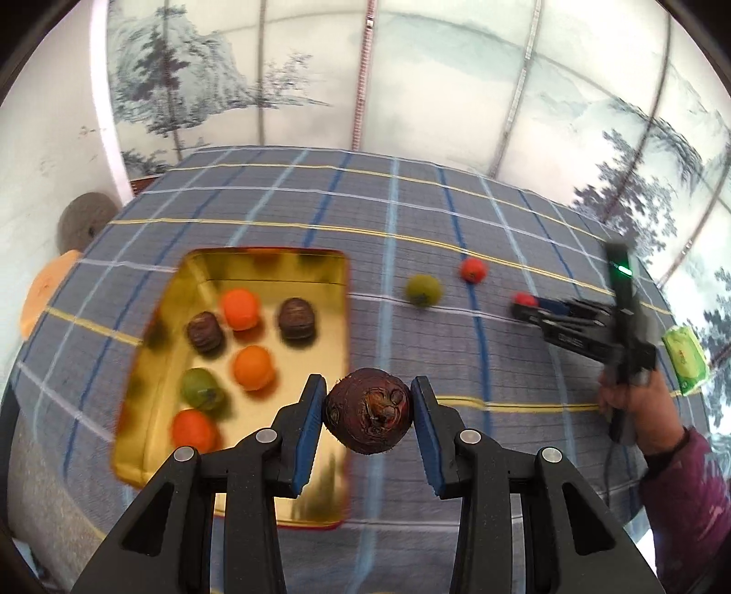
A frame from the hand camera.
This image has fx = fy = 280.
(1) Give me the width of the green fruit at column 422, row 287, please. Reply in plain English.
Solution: Close to 3.8 centimetres.
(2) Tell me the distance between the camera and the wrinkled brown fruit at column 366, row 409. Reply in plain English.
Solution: About 9.6 centimetres.
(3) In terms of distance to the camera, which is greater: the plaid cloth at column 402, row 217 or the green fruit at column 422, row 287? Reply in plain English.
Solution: It's the plaid cloth.
